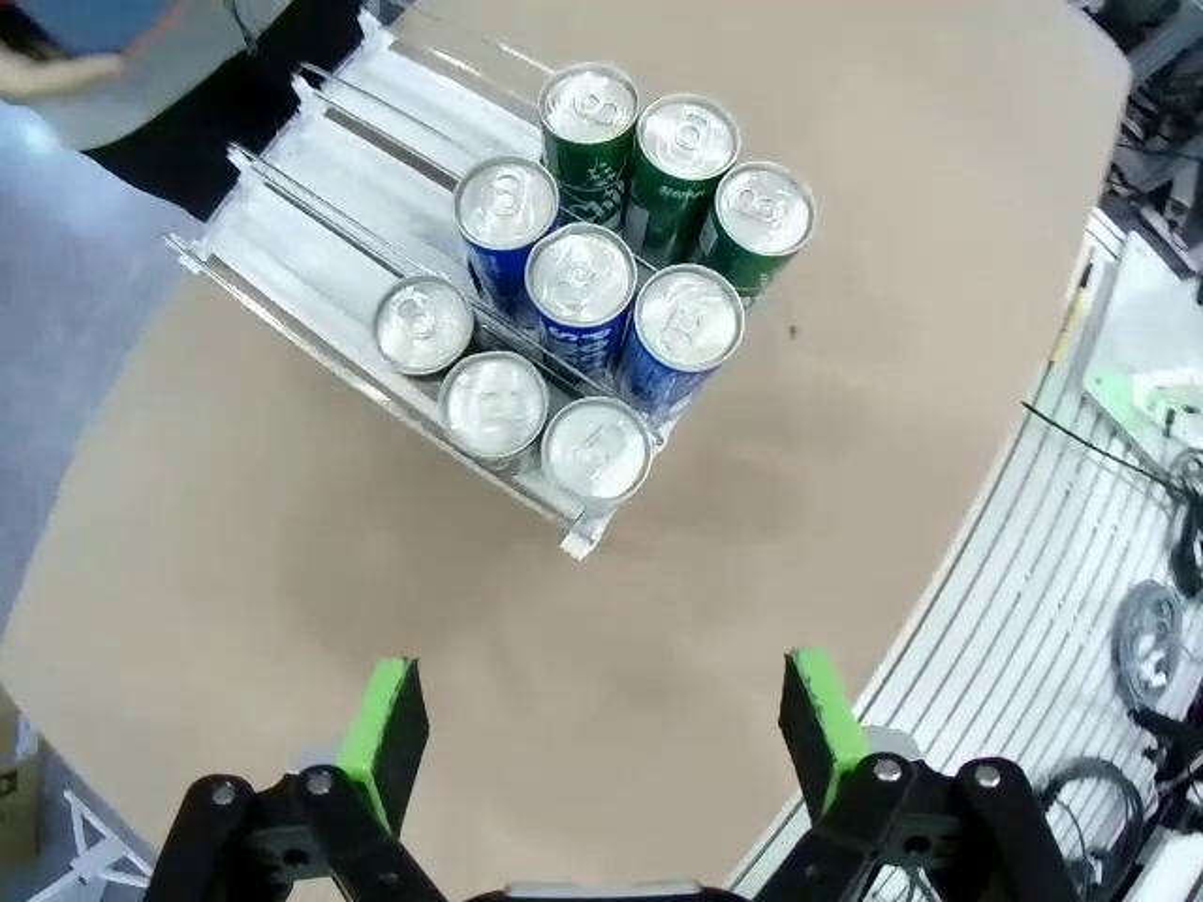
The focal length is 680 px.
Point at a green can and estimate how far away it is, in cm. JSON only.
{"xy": [687, 139], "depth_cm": 31.3}
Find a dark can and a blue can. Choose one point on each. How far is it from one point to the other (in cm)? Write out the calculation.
Dark can: pixel (762, 215), depth ≈ 31.2 cm
Blue can: pixel (687, 324), depth ≈ 30.8 cm
Gap across the image ≈ 6.9 cm
Depth gap = 31.2 - 30.8 = 0.4 cm
Straight-line distance = √(gap across the image² + depth gap²) = √(6.9² + 0.4²) = 6.9 cm
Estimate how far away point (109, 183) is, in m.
1.347
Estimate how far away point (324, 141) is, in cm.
44.7
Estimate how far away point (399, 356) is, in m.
0.320
